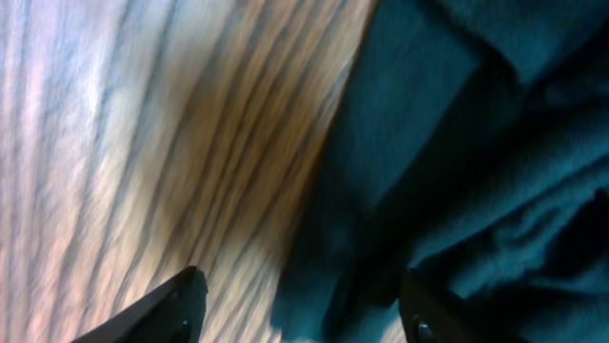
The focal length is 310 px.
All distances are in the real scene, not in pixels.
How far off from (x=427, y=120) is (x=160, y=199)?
0.084m

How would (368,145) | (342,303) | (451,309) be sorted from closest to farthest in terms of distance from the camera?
1. (451,309)
2. (368,145)
3. (342,303)

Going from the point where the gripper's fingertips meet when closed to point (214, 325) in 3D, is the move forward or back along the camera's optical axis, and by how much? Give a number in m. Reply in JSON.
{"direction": "forward", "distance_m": 0.026}

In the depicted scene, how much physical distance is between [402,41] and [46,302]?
0.486ft

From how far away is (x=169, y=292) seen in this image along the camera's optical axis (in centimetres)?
7.4

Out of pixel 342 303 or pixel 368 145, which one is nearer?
pixel 368 145

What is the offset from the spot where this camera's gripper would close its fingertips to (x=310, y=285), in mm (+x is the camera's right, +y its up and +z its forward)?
(3, -5, 12)

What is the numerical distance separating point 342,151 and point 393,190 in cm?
2.0

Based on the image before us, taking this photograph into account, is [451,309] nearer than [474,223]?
Yes

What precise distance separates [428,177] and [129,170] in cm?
9.0

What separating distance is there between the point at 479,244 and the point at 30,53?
0.142 meters

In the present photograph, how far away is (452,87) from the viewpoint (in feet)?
0.278

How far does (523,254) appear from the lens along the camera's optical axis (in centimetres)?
10.5

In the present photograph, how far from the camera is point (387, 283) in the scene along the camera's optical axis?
3.99 inches

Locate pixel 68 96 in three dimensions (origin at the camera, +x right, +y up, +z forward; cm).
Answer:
(-6.3, 2.0, 8.2)

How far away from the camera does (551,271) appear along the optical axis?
10.9cm

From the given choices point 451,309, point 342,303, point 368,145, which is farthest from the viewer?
point 342,303

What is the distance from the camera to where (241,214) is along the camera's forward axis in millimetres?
100

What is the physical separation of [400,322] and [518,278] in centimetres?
4.6

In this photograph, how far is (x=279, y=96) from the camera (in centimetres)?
8.6

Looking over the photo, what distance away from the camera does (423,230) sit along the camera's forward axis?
9.7 cm

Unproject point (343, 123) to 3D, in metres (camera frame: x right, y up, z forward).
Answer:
(0.011, 0.013, 0.086)

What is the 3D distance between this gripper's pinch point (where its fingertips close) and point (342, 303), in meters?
0.023

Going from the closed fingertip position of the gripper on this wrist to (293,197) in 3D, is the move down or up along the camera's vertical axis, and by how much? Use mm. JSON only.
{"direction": "up", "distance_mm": 26}

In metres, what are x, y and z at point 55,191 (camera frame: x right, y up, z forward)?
(-0.076, -0.006, 0.095)

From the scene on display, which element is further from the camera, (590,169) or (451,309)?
(590,169)

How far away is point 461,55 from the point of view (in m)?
0.082
